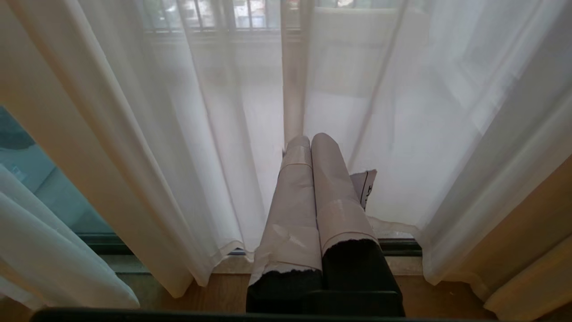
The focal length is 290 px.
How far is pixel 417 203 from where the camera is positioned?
1118 mm

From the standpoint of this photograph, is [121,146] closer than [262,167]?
Yes

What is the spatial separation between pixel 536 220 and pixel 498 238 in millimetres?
116

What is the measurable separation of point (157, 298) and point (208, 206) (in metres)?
0.557

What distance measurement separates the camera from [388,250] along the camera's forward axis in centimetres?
130.8

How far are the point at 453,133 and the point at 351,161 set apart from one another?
0.300 meters

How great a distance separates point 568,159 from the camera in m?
0.624

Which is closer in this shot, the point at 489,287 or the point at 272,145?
the point at 272,145

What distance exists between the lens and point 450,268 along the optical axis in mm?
1098

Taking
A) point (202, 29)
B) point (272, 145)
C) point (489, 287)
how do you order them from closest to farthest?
point (202, 29) → point (272, 145) → point (489, 287)

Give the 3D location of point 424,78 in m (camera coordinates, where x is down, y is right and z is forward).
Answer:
(-0.201, 0.330, 0.675)

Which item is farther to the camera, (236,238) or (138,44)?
(236,238)

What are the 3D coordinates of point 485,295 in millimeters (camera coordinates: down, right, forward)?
(514, 793, 1122)

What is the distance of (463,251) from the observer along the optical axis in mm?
998

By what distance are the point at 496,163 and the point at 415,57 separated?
41.8 cm

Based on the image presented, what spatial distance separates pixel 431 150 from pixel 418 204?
323mm

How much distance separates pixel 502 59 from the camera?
2.067 feet

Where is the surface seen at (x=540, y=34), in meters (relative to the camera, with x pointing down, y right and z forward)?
(-0.266, 0.526, 0.583)

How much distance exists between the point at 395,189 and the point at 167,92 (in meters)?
0.833

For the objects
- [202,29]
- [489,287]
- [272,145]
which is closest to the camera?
[202,29]

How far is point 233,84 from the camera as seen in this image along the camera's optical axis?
604 millimetres

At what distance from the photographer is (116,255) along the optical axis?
4.121ft

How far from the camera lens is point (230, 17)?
1.665ft
